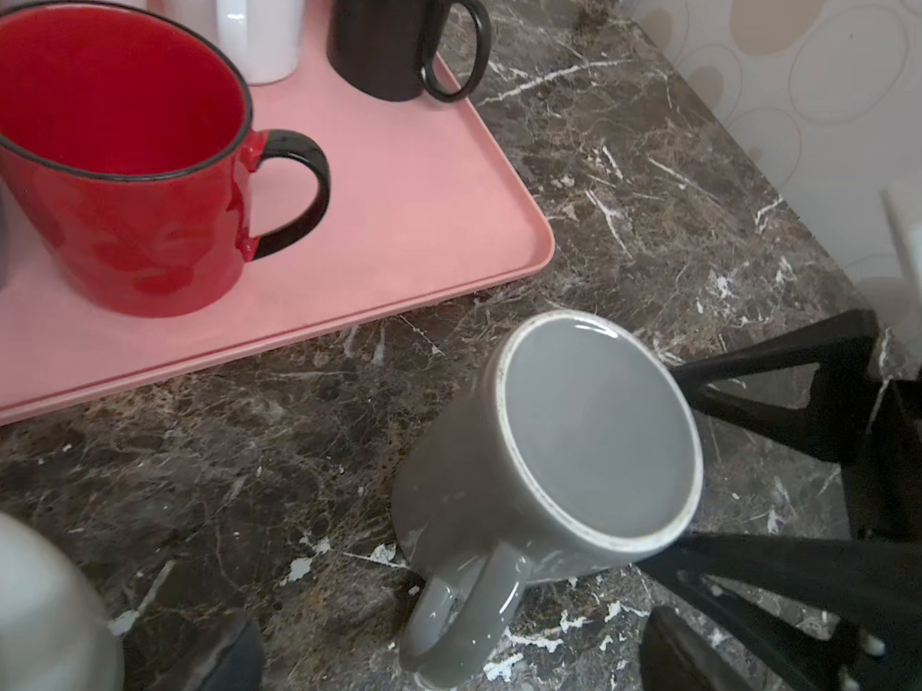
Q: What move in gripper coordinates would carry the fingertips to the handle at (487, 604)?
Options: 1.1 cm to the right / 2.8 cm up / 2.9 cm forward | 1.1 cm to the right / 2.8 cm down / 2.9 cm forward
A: 1.1 cm to the right / 2.8 cm down / 2.9 cm forward
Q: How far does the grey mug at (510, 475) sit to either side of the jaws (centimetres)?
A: 1.7 cm to the right.
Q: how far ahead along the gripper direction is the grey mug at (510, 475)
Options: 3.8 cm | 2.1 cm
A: 3.8 cm
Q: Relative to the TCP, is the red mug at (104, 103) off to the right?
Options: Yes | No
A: No
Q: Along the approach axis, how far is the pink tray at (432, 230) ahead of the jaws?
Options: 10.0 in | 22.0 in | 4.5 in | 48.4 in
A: 10.0 in
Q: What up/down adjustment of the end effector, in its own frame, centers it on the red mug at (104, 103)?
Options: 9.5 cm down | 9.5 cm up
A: 9.5 cm up
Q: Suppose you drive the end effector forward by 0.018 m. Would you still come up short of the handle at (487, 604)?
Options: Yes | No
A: Yes
